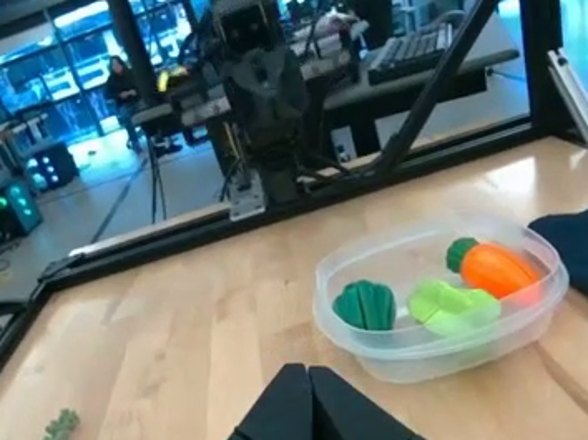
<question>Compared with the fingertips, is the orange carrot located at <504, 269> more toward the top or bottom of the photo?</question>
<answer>top</answer>
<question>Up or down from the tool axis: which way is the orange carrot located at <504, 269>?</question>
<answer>down</answer>
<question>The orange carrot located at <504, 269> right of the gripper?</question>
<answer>yes</answer>
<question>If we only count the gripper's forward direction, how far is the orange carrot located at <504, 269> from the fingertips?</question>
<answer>~280 millimetres</answer>
